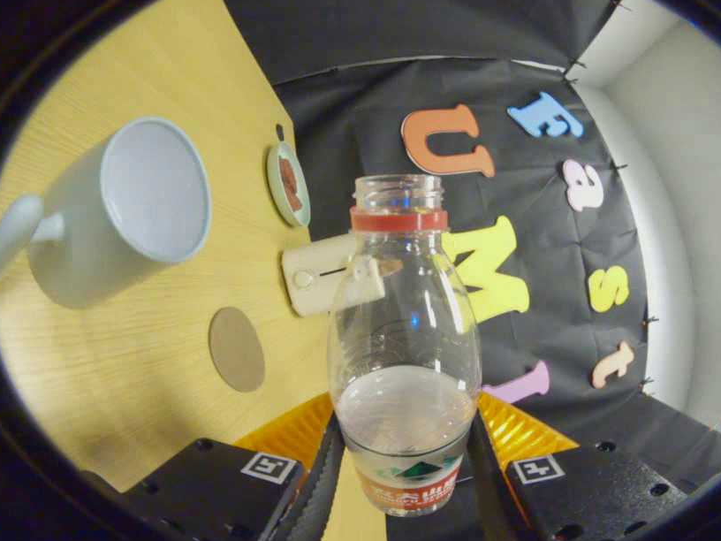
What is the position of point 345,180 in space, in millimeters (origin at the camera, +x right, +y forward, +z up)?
(-50, 779, 288)

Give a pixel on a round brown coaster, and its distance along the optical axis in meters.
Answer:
(237, 349), 0.254 meters

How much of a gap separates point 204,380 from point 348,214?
64.7 centimetres

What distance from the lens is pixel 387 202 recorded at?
0.088 m

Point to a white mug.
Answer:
(115, 210)

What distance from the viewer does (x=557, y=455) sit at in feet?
0.180

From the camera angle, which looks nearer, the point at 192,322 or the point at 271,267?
the point at 192,322

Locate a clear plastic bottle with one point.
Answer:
[405,340]

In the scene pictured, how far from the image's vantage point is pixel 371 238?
9.3cm

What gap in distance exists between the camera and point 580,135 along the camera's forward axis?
35.31 inches

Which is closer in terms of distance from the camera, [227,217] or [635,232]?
[227,217]

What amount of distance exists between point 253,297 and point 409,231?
0.280 meters

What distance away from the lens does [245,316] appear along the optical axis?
29.0cm

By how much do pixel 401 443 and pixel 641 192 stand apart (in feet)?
5.851

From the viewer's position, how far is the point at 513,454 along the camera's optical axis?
2.64 inches

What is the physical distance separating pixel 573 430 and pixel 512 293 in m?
0.790

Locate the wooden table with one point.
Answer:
(124, 393)

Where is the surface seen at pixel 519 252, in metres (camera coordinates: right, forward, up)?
(0.503, 0.821, 0.071)

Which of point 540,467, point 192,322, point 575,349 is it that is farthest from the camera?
point 575,349

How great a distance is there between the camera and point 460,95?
33.45 inches

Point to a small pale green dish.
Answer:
(288,184)

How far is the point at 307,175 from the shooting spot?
0.774m
